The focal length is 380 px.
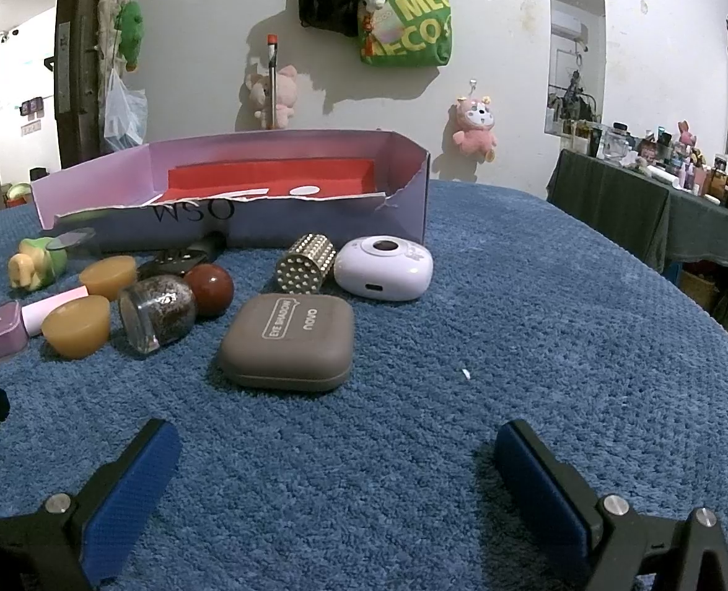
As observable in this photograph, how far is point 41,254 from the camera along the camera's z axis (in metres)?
0.18

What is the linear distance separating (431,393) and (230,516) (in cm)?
8.1

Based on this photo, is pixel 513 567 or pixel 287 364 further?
pixel 287 364

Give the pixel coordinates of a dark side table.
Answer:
(677,214)

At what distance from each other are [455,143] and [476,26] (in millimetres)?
512

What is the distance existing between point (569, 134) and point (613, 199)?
46.4cm

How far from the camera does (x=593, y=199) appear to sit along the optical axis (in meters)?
1.17

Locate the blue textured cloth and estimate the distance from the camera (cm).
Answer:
[553,332], 17.4 cm

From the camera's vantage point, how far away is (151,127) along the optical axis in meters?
1.29

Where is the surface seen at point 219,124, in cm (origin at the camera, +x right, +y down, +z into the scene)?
(-55.7, -68.6, 131.6)

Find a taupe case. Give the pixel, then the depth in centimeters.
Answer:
(290, 341), 12.9 centimeters

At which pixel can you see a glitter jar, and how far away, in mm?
[157,310], 141 mm

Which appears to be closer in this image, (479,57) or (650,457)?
(650,457)

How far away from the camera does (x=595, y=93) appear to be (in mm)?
3465

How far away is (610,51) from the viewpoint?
1.16 metres

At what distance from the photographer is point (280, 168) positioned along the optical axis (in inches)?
16.68

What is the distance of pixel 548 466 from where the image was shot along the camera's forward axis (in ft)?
0.26

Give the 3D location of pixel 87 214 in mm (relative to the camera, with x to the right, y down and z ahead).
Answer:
(-198, -62, 217)

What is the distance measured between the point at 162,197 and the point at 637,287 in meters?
0.49

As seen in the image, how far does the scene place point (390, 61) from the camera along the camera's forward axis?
1.14m

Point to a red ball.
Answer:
(209, 288)

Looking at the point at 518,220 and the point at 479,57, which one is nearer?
the point at 518,220

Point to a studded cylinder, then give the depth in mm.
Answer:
(305, 270), 189 mm
